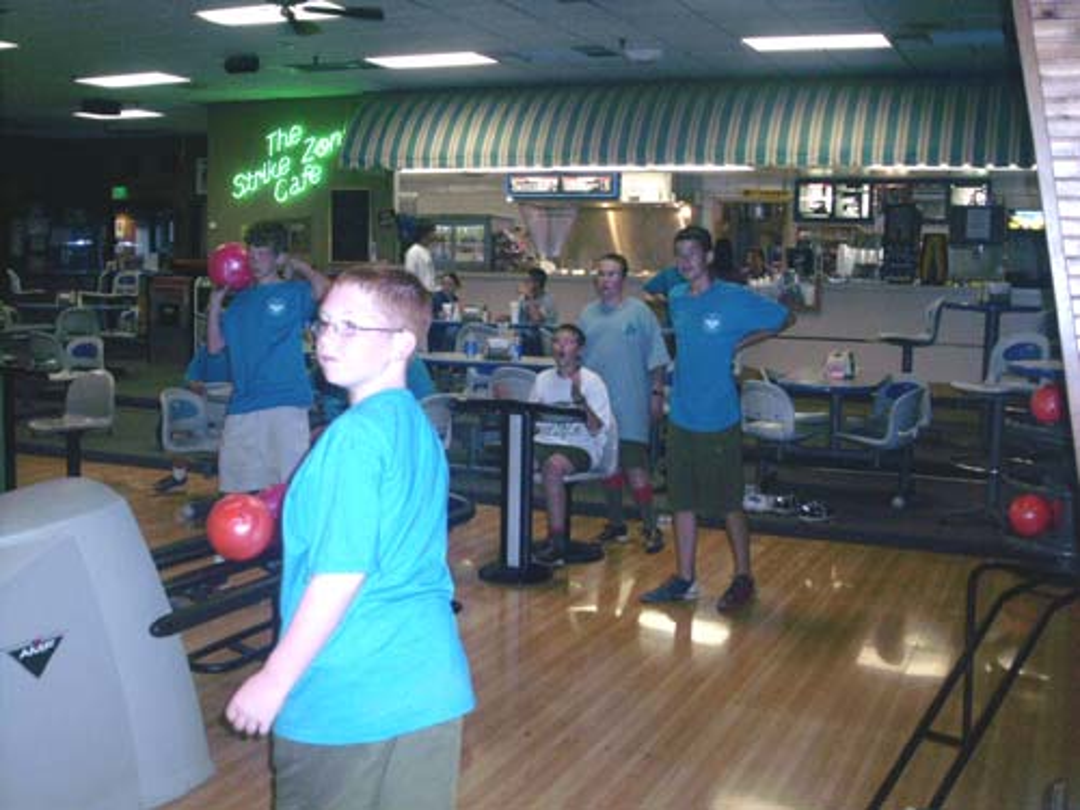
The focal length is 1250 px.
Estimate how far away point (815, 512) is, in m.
7.375
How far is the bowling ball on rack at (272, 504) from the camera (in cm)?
279.3
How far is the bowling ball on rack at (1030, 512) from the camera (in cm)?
331.4
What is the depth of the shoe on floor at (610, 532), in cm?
689.3
